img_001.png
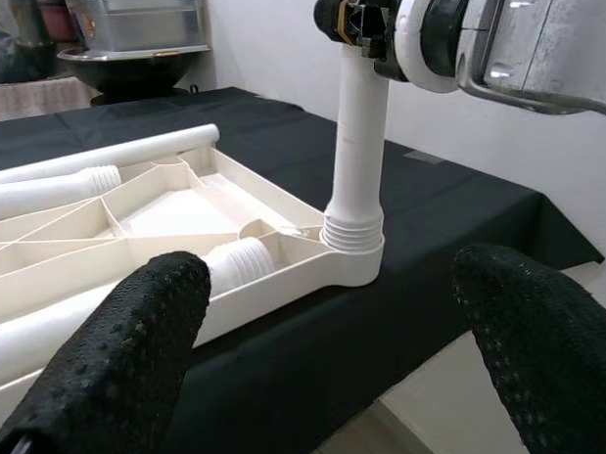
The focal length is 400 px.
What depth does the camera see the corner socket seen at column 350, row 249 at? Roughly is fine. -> 309 mm.
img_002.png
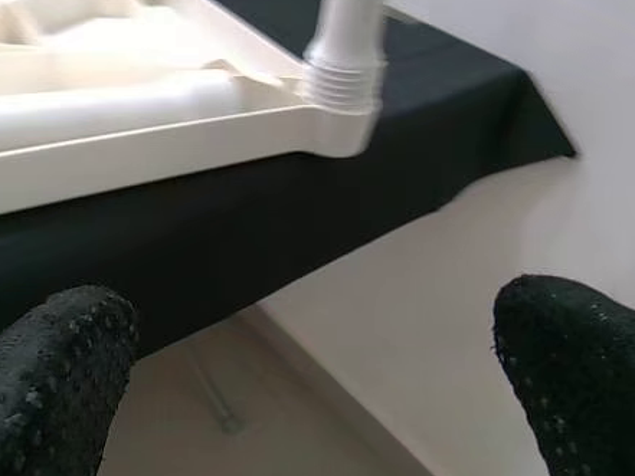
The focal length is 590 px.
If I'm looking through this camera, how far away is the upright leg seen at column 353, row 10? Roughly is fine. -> 382 mm.
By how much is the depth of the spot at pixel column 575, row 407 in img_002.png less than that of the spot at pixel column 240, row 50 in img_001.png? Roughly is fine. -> 876 mm.
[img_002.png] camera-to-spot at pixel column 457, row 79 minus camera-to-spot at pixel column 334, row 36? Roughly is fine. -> 181 mm.
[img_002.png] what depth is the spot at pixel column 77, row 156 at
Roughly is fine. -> 293 mm.
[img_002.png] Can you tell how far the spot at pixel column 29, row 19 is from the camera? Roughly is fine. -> 439 mm.
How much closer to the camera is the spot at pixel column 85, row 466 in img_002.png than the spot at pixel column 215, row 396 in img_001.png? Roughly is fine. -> 174 mm.
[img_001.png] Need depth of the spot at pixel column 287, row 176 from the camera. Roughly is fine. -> 525 mm.
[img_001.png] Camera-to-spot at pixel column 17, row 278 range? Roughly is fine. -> 297 mm.
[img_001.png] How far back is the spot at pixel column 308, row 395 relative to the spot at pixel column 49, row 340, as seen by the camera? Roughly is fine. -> 70 mm.
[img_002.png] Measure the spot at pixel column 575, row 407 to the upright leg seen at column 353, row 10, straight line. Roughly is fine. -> 344 mm.
